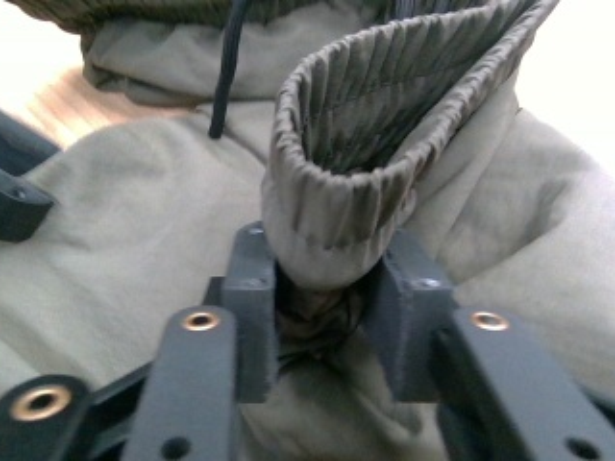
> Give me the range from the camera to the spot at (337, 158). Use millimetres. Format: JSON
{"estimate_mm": 108}
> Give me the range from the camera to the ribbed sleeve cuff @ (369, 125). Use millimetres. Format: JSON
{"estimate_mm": 105}
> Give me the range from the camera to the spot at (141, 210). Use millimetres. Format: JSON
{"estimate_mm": 161}
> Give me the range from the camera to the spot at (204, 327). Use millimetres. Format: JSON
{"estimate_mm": 65}
